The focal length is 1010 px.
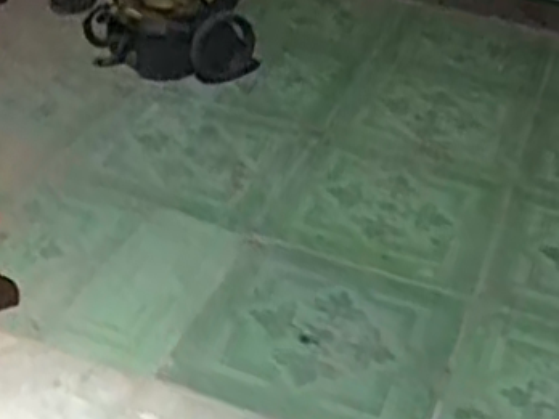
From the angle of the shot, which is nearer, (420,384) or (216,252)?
(420,384)

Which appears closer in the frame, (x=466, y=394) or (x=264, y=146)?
(x=466, y=394)

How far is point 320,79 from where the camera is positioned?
213.8cm

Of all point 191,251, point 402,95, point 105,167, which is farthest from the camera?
point 402,95

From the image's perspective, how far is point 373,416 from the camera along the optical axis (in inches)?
55.91

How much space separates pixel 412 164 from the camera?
1.917 metres

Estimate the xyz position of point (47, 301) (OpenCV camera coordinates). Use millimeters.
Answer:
(-346, 137, 1501)

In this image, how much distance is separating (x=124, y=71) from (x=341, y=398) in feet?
3.164

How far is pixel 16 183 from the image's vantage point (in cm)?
172.7

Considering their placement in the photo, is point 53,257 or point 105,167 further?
point 105,167

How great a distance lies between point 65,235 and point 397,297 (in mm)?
547

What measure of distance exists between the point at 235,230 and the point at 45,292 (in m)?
0.367

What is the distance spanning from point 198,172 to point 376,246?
1.227ft

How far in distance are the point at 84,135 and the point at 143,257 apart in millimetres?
415

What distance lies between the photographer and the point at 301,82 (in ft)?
6.945

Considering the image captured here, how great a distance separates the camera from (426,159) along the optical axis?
1939 millimetres

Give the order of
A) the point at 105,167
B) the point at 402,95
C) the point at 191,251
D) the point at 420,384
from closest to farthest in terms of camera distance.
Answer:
1. the point at 420,384
2. the point at 191,251
3. the point at 105,167
4. the point at 402,95

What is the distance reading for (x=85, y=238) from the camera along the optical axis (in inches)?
64.05

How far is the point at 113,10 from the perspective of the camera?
2.088m

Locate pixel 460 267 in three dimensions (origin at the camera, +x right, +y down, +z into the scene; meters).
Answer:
(0.299, 0.096, 1.671)

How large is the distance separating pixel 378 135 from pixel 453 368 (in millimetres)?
652

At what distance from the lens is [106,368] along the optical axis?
4.661 ft

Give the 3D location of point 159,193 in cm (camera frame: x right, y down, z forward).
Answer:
(-21.4, -2.9, 179.8)
